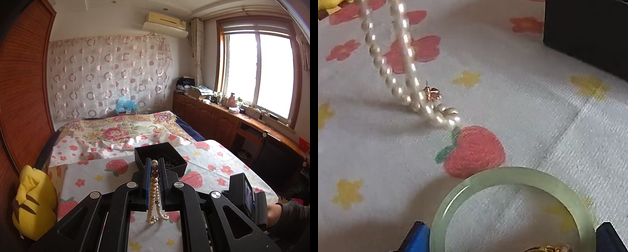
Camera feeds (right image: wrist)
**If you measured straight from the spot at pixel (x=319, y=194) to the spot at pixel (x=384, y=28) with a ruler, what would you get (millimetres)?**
179 millimetres

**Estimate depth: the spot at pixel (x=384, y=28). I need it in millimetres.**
264 millimetres

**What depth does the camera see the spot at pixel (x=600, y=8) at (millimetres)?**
160 millimetres

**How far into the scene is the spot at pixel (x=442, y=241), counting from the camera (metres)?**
0.117 metres

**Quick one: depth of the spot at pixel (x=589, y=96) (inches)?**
6.8 inches

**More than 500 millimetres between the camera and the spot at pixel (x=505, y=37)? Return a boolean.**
false

